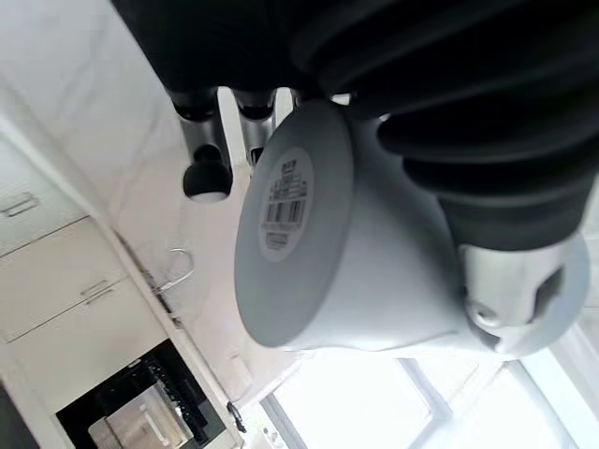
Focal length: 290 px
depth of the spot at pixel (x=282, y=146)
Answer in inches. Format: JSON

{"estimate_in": 4.1}

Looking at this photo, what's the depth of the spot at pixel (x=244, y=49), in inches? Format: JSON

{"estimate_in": 2.8}

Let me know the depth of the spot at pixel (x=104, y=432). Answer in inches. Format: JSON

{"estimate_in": 48.5}

